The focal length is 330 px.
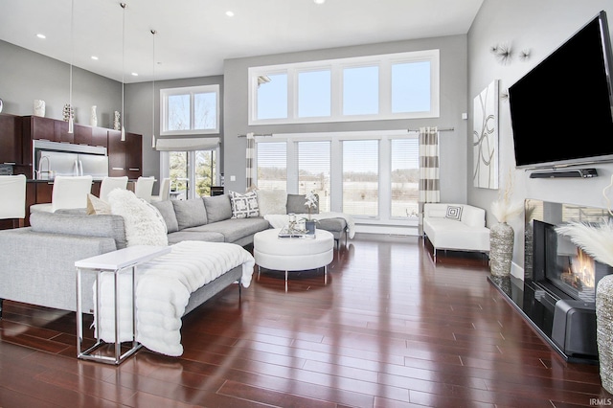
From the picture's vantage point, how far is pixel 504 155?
416 centimetres

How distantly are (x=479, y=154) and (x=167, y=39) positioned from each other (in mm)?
6019

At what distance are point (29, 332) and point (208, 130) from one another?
22.3 feet

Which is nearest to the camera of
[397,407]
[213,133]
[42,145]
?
[397,407]

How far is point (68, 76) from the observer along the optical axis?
7684 mm

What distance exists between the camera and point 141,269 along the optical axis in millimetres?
2203

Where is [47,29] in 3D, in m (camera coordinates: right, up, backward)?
(-4.63, 3.12, -5.94)

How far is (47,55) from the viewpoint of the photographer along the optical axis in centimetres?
714

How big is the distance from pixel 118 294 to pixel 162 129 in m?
7.83

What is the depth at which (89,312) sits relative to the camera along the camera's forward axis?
2184 mm

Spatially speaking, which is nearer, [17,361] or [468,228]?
[17,361]

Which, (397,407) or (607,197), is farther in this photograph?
(607,197)

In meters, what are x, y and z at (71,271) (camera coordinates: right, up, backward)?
(-1.57, -0.45, -2.22)

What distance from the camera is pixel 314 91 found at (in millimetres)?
7066

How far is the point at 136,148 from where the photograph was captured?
8789 millimetres

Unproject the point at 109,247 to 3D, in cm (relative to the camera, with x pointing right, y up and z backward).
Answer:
(-133, -29, -224)

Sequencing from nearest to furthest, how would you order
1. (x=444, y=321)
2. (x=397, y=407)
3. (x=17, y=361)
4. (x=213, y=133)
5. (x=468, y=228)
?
(x=397, y=407), (x=17, y=361), (x=444, y=321), (x=468, y=228), (x=213, y=133)

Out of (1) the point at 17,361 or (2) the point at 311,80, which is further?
(2) the point at 311,80

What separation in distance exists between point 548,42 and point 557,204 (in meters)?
1.48

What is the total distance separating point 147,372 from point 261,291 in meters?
1.45

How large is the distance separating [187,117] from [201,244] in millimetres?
6760

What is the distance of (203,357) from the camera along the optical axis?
200cm

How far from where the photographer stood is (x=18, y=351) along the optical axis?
2.06 meters
